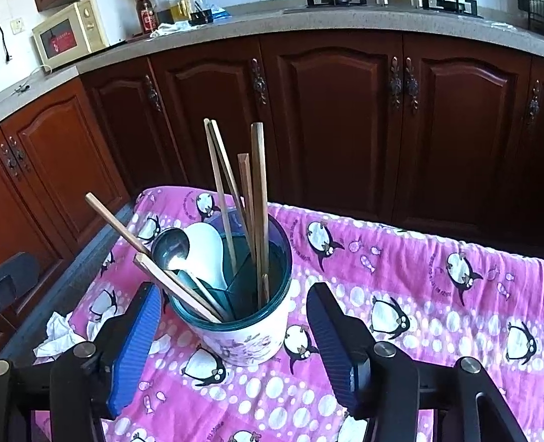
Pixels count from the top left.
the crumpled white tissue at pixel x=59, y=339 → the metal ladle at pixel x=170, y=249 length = 238mm.
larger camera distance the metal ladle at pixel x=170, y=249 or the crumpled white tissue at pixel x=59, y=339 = The crumpled white tissue.
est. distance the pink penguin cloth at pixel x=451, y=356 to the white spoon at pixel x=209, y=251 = 306mm.
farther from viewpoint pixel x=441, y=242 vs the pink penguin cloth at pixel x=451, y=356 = Pixel x=441, y=242.
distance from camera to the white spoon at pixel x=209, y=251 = 316mm.
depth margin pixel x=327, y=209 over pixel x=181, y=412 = 832mm.
